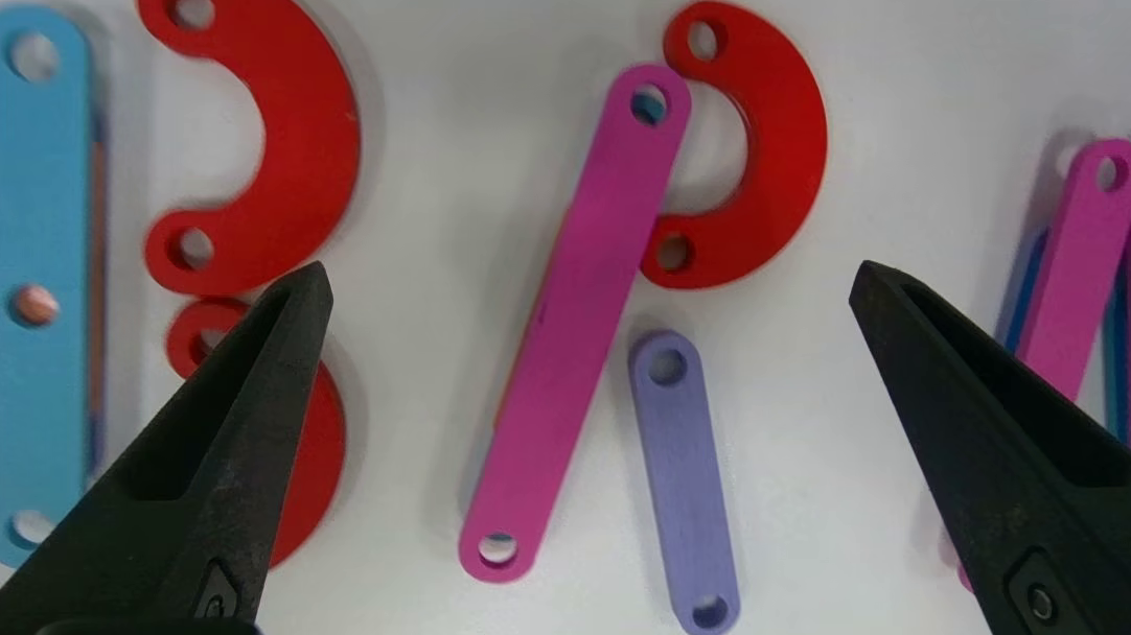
(1) The pink bar located at 580,319 stays where it is. Does the red curve need to be moved left or right to reach it?
Solution: left
(2) Is the pink bar located at 580,319 too wide to fit between the fingers when they open to 31mm?
Solution: no
(3) the spot where the red curve located at 772,149 is: what camera-relative move (left/right, up/down, forward/back) gets the lilac bar located at 686,485 there? I need it in mm.
Solution: right by 19mm; up by 85mm; back by 12mm
(4) Against the pink bar located at 580,319, is the lilac bar located at 686,485 down or up in the picture?
Solution: down
